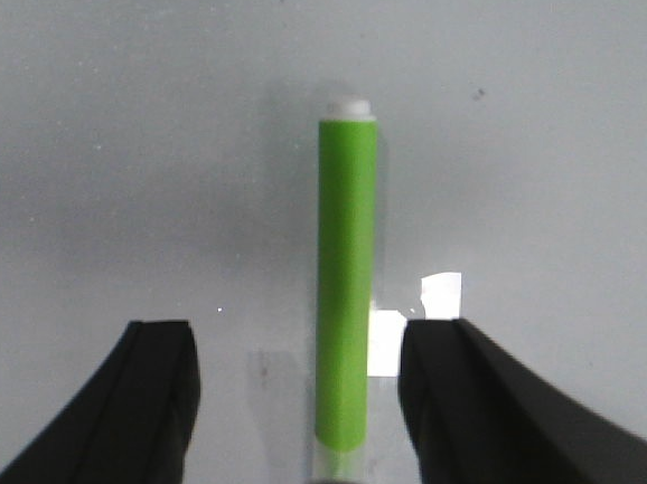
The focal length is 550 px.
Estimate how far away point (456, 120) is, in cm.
16.0
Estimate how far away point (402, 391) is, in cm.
11.0
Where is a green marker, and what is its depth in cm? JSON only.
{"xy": [347, 131], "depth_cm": 15.2}
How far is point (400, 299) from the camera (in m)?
0.169
